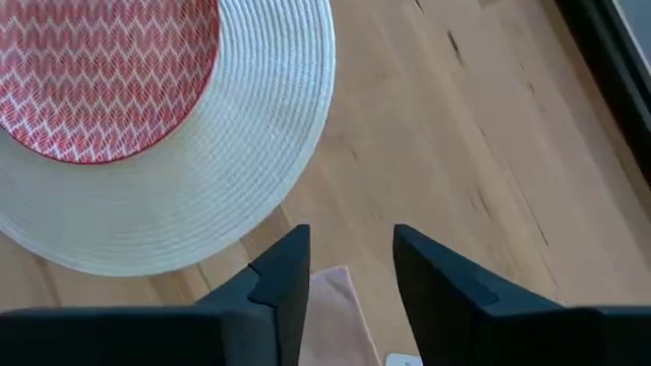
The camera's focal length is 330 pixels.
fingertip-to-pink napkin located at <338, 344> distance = 7.8 inches
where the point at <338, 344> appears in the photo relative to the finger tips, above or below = below
